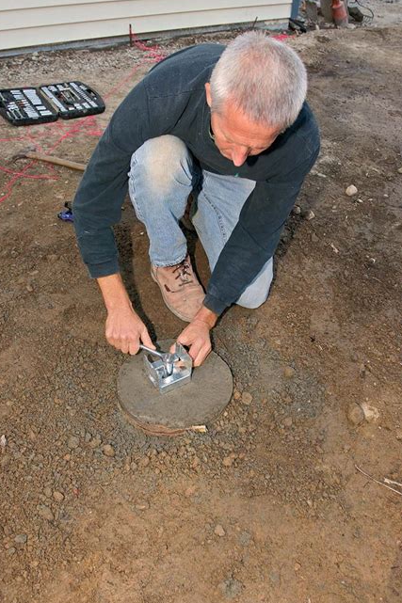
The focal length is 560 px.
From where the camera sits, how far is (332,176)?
11.9ft

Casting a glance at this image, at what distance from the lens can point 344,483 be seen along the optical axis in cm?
197

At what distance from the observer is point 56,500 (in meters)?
1.86

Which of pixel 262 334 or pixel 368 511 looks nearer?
pixel 368 511

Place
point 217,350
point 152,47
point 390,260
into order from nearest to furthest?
point 217,350, point 390,260, point 152,47

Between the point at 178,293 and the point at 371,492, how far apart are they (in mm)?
1111

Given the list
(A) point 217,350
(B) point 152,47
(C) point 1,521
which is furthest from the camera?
(B) point 152,47

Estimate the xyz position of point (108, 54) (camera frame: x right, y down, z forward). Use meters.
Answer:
(-0.86, -2.31, 5.20)

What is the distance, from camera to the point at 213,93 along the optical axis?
1.61 meters

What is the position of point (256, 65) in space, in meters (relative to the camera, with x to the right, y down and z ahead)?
(0.15, -0.66, 1.55)

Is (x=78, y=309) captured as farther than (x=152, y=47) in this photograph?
No

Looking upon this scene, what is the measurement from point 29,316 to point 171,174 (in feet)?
3.03

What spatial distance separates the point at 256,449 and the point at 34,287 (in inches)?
50.5

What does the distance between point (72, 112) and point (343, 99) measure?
2.27 m

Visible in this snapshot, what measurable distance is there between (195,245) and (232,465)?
127 cm

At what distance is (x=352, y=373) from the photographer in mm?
2342

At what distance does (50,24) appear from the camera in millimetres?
4879

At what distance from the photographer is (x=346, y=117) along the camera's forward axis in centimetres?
442

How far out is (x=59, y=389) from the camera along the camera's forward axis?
7.15ft

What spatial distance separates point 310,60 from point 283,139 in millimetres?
3927

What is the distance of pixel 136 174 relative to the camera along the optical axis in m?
2.10

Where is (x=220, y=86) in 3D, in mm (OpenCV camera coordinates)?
(56, -609, 1570)

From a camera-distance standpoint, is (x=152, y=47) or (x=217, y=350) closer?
(x=217, y=350)
